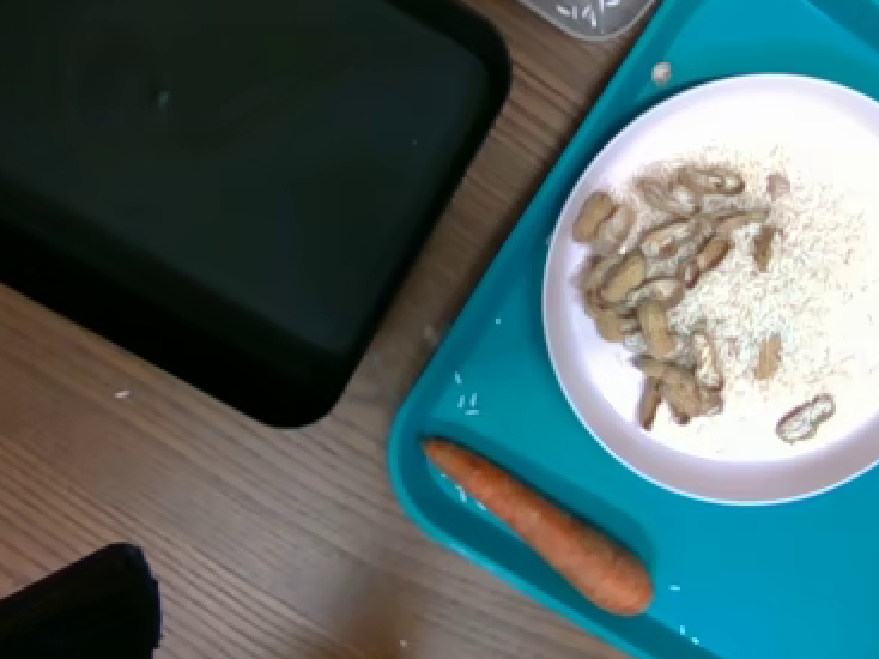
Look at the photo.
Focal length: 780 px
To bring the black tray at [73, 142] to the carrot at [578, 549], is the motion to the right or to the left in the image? Right.
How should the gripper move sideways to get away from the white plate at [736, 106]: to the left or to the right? Left.
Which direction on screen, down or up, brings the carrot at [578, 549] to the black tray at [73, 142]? Up.
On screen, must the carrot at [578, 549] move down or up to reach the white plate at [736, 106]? Up.
